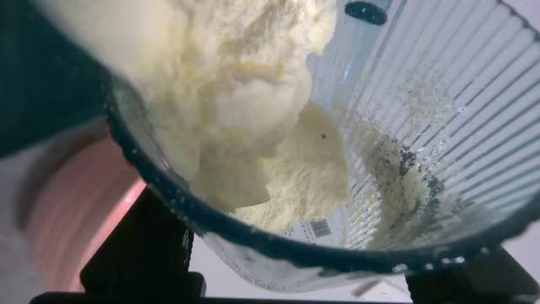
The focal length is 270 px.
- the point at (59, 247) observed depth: 15.6 cm
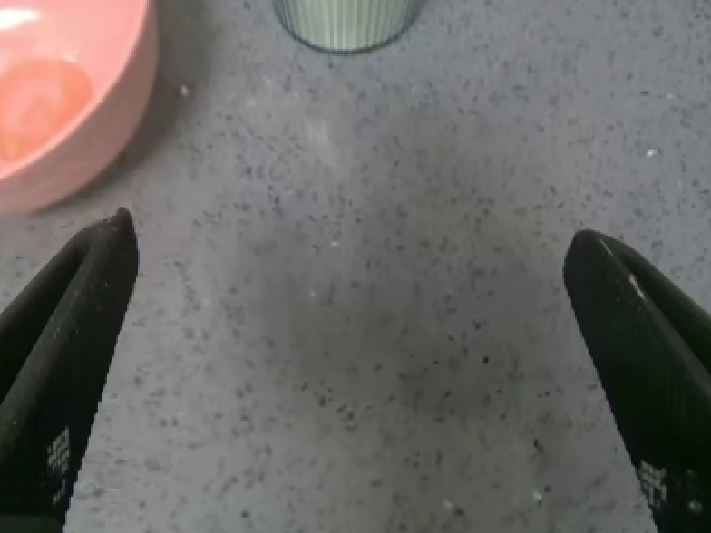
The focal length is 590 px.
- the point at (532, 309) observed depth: 22.1 cm
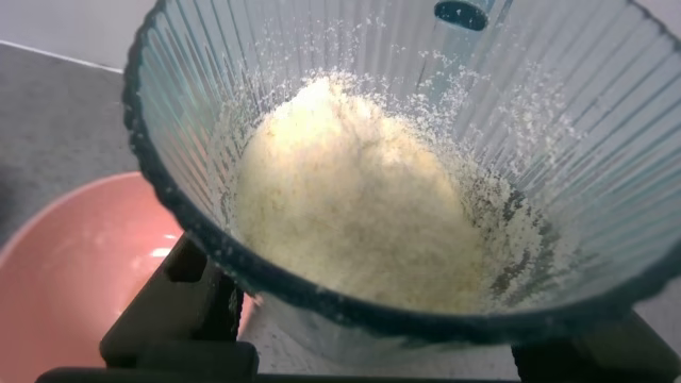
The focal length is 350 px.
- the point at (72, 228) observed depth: 22.4 cm
